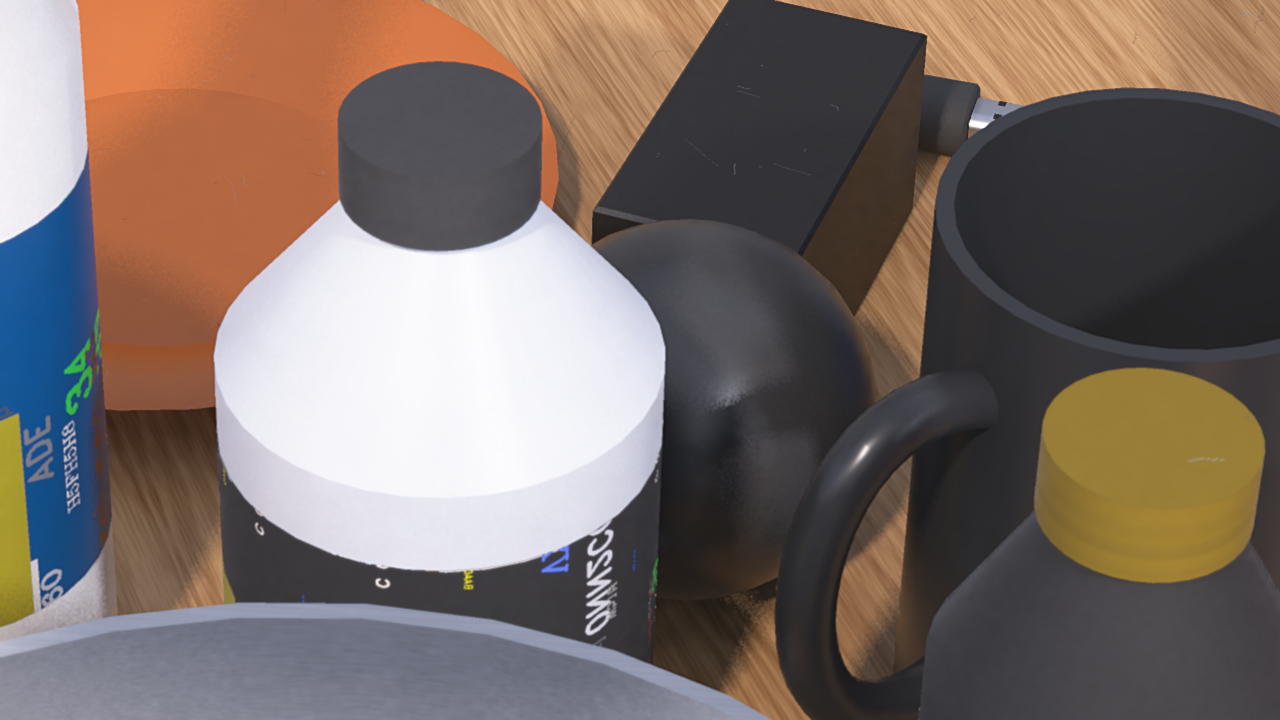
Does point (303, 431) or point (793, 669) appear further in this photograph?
point (793, 669)

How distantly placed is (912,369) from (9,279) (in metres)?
0.220

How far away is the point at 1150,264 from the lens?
0.712 m

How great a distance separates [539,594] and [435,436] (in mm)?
33

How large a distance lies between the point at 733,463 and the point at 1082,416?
0.467ft

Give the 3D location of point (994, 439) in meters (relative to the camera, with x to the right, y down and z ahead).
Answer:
(0.056, 0.012, 0.661)

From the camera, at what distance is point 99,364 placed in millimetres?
677

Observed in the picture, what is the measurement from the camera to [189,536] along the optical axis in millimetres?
758

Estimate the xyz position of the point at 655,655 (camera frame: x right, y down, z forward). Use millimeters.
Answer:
(3, 52, 737)

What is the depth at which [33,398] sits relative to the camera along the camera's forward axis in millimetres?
656

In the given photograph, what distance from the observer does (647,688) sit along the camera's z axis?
1.846 feet

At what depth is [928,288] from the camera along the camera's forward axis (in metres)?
0.675

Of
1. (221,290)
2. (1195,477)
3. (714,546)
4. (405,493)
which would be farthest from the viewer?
(221,290)

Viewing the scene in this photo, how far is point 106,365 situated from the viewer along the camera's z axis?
0.778 m

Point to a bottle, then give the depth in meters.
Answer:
(444, 385), 0.615 meters

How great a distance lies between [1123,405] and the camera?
0.573 meters

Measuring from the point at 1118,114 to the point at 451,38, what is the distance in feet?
0.672

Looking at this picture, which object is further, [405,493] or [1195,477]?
[405,493]
